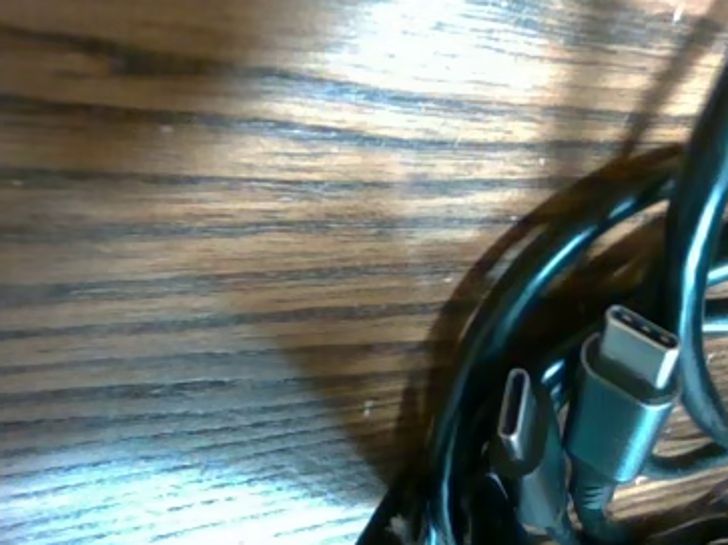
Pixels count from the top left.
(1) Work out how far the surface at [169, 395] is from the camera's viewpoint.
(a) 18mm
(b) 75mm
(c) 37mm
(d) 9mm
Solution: b
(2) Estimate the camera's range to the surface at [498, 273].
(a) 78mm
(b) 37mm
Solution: a
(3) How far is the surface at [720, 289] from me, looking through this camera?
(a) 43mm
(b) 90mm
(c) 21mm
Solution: b
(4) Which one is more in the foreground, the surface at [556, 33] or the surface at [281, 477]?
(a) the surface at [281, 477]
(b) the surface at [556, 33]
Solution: b
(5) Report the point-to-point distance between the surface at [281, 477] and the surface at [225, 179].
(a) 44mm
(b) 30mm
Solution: a
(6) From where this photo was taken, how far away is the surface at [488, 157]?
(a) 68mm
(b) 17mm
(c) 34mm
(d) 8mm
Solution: a
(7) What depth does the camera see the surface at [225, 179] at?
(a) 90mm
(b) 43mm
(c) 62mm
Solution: c
